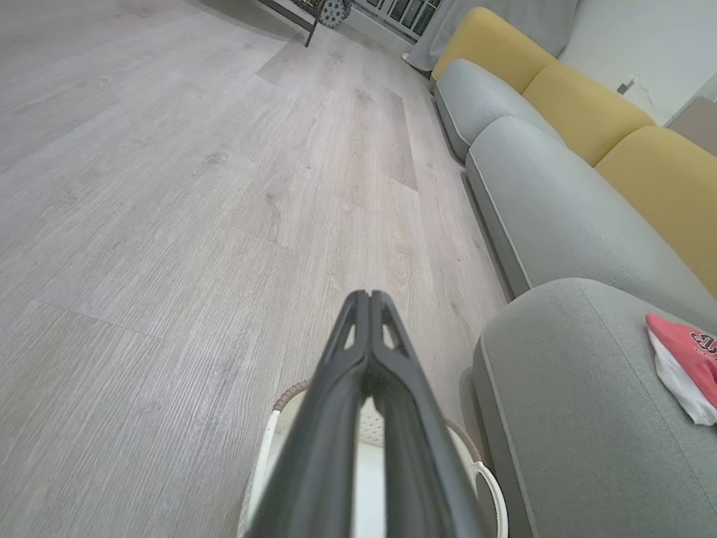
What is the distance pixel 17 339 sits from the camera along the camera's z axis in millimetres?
488

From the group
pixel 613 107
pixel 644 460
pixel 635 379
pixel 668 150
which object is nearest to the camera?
pixel 644 460

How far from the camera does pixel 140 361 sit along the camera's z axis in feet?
1.770

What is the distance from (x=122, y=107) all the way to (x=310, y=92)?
0.855 metres

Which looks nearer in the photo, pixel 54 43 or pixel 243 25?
pixel 54 43

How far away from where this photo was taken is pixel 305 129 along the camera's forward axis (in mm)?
1304

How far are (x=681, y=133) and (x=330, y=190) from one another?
1.862 meters

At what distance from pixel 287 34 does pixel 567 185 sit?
5.801ft

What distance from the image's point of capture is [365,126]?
5.292 ft

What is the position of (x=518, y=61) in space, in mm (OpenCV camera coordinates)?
(1158, -1507, 2506)

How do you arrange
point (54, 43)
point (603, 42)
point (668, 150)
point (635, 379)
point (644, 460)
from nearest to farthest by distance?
1. point (644, 460)
2. point (635, 379)
3. point (54, 43)
4. point (668, 150)
5. point (603, 42)

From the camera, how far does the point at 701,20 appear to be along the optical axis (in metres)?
1.764

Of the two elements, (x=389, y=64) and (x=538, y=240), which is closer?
(x=538, y=240)

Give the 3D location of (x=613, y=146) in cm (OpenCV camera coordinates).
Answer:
(129.1, -62.4, 173.4)

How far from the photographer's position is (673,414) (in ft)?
1.401

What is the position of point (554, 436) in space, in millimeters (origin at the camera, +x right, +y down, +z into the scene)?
(285, 244, 517)

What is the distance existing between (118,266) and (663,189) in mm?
1834

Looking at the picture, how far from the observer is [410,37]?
3375 mm

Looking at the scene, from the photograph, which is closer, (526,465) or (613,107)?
(526,465)

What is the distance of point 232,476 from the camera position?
492mm

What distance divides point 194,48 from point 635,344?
160.7cm

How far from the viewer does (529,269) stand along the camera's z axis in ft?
3.461

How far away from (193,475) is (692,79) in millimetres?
2650
